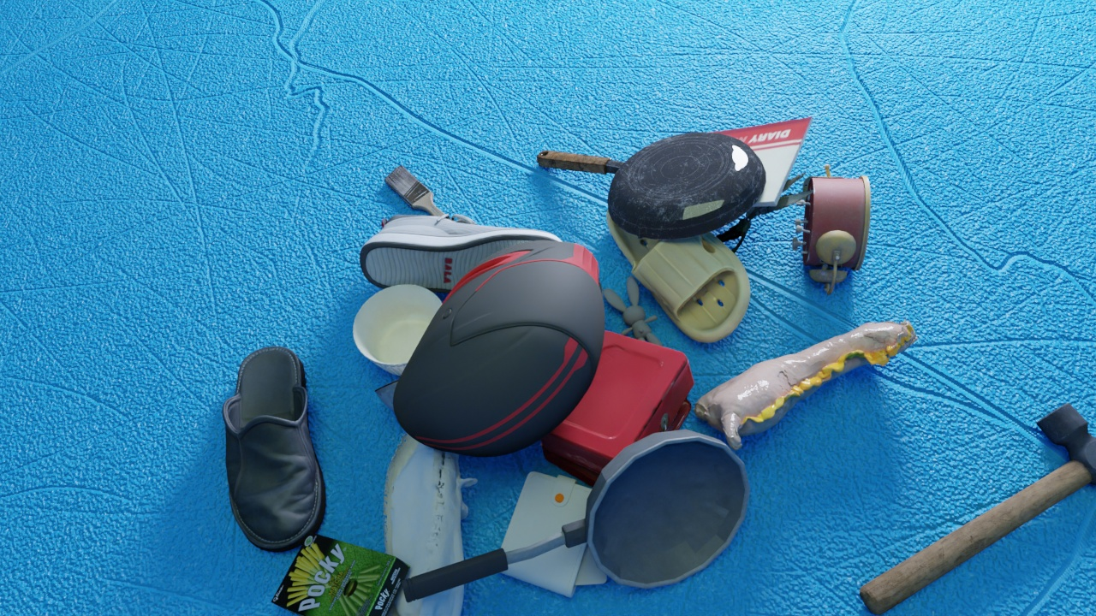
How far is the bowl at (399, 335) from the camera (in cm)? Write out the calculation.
Edges: (417, 285), (372, 362)
Real size across the line of sight: about 11.2 cm
Apparent size = sqrt((417 - 372)^2 + (362 - 285)^2) = 89 px
Focal length: about 790 px
Distance from the camera = focal length * real size / apparent size = 790 * 11.2 / 89 = 99.4 cm
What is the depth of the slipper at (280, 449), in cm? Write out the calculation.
Edges: (253, 351), (288, 550)
Real size across the line of sight: about 23.5 cm
Apparent size = sqrt((288 - 253)^2 + (550 - 351)^2) = 202 px
Distance from the camera = focal length * real size / apparent size = 790 * 23.5 / 202 = 91.9 cm
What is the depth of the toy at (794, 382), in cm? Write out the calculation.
Edges: (720, 430), (908, 322)
Real size across the line of sight: about 23.9 cm
Apparent size = sqrt((908 - 720)^2 + (430 - 322)^2) = 217 px
Distance from the camera = focal length * real size / apparent size = 790 * 23.9 / 217 = 87.0 cm
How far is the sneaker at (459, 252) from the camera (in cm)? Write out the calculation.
Edges: (367, 240), (560, 239)
Real size across the line of sight: about 25.5 cm
Apparent size = sqrt((560 - 367)^2 + (240 - 239)^2) = 193 px
Distance from the camera = focal length * real size / apparent size = 790 * 25.5 / 193 = 104.4 cm
